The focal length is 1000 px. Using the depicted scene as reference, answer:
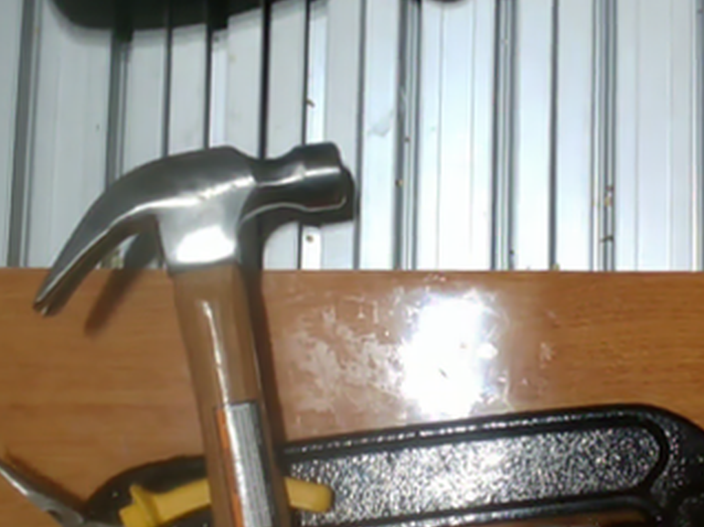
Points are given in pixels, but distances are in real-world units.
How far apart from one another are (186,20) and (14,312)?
16.0 centimetres

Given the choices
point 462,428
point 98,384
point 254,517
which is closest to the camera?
point 254,517

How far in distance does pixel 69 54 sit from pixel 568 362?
0.278 m

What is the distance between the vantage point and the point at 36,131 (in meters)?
0.490

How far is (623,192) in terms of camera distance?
0.451 meters

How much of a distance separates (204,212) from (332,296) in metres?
0.076

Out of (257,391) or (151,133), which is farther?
(151,133)

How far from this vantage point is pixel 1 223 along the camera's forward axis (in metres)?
0.485

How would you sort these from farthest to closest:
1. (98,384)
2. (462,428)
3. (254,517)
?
(98,384), (462,428), (254,517)

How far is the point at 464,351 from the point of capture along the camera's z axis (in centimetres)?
44.5

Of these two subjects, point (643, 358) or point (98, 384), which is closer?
point (643, 358)

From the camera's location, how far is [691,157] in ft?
1.473

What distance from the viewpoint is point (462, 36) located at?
0.472m

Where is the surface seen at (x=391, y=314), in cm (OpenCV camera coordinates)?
(1.8, 2.3, 45.2)

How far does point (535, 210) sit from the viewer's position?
17.90 inches

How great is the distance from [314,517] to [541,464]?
10.1 cm

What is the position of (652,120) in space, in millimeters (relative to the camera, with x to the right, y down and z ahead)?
(137, -65, 454)

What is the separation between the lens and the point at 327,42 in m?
0.481

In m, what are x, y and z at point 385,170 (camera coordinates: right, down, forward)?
(0.016, -0.043, 0.467)

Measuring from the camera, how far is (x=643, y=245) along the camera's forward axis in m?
0.445

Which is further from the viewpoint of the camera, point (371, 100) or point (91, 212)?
point (371, 100)

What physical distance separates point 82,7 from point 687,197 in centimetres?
30.0

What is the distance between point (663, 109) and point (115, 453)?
0.295m
